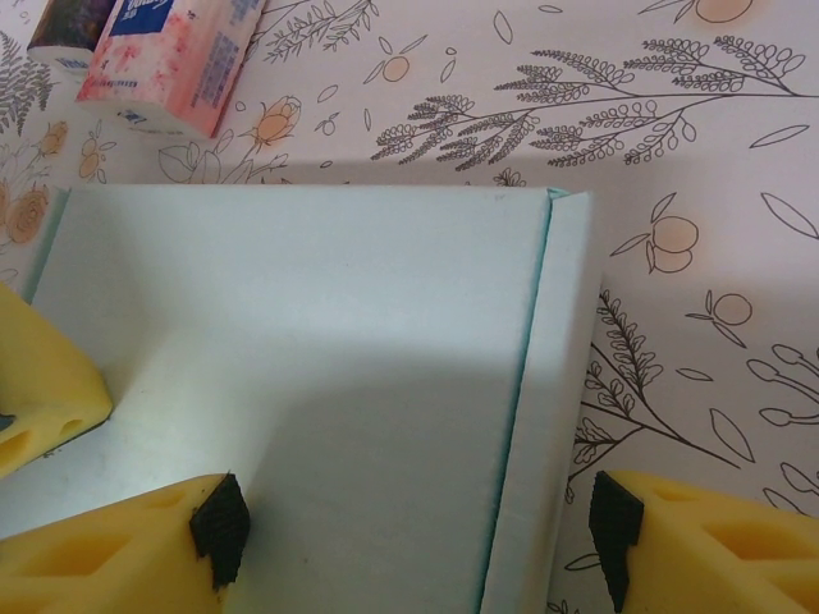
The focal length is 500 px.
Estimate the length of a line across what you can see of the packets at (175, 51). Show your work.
Real span ≈ 5.3 cm
Edge pixels: (105, 25), (237, 75)
Span in pixels = √((237 - 105)² + (75 - 25)²) = 141 px
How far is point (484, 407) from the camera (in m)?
0.081
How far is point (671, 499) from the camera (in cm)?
7.7
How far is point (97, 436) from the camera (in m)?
0.114
